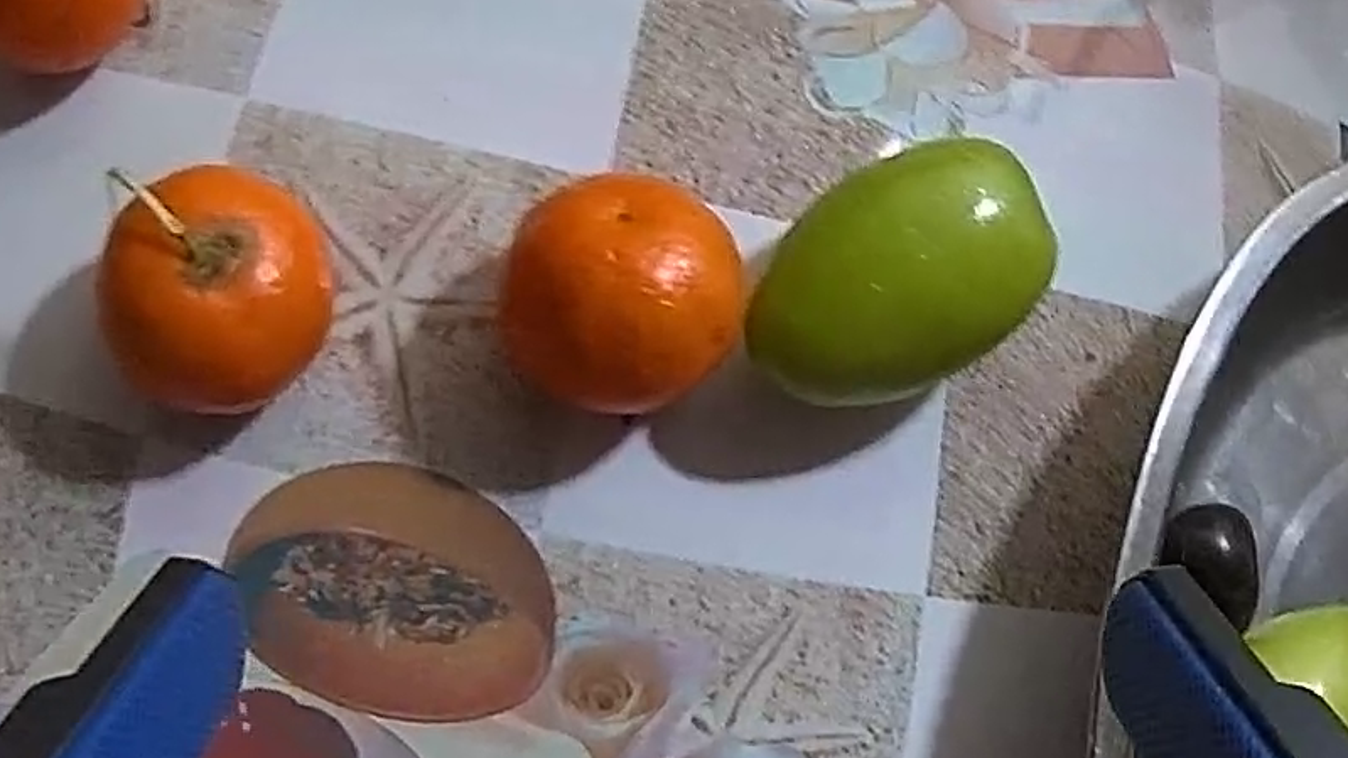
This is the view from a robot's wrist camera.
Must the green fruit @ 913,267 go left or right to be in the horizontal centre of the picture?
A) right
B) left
B)

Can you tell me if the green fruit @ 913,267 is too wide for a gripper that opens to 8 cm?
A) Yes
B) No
B)

